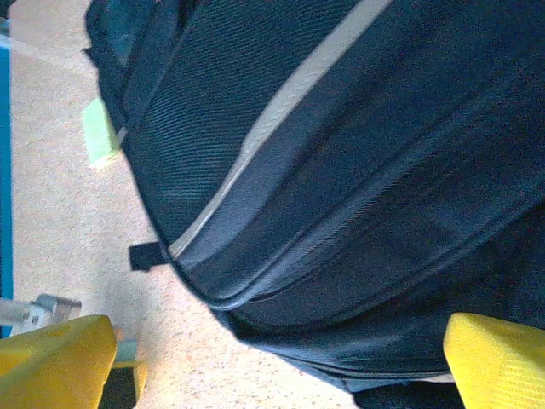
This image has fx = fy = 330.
measured depth of the point at (341, 52) - 13.2 cm
estimated depth of the point at (376, 46) - 12.4 cm
the point at (132, 367) or the point at (301, 386) in front - The point at (301, 386)
depth at the point at (72, 273) - 46.5 cm
the point at (262, 310) depth value - 19.6 cm
measured depth of the point at (346, 78) - 13.1 cm
range the point at (346, 78) to the point at (262, 310) - 13.3 cm
